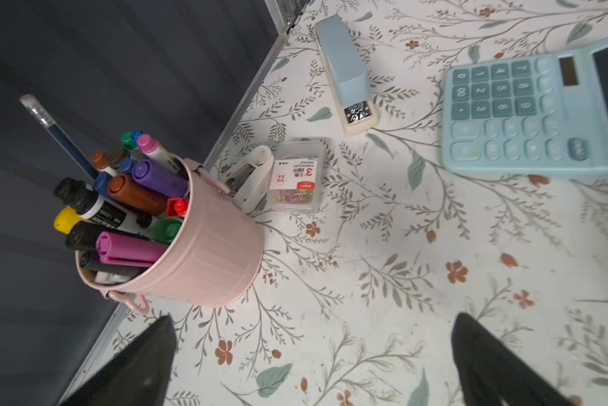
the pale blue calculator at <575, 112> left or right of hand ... right
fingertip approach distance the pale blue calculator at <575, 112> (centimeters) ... 16
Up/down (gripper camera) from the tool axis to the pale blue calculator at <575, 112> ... up
